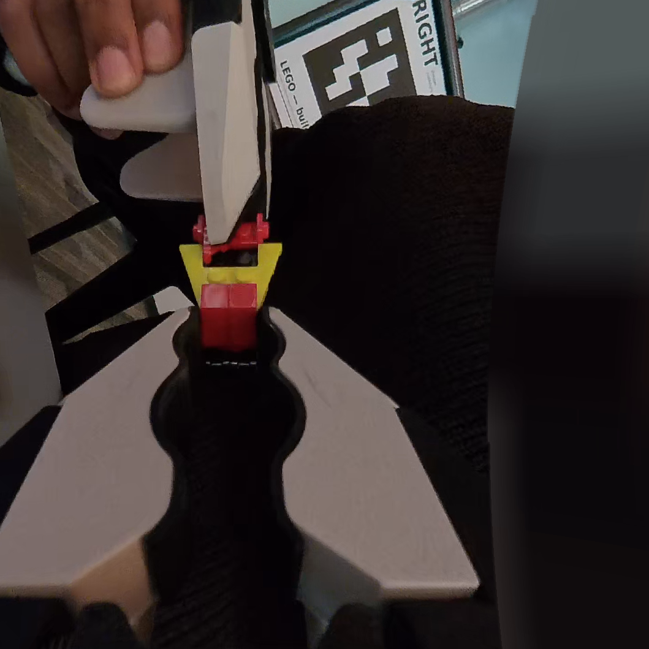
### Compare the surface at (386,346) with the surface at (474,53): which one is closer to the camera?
surface at (386,346)

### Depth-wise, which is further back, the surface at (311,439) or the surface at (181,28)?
surface at (181,28)

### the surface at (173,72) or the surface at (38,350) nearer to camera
surface at (173,72)

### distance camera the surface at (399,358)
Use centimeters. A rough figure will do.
25

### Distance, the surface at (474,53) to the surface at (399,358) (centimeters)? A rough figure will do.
319

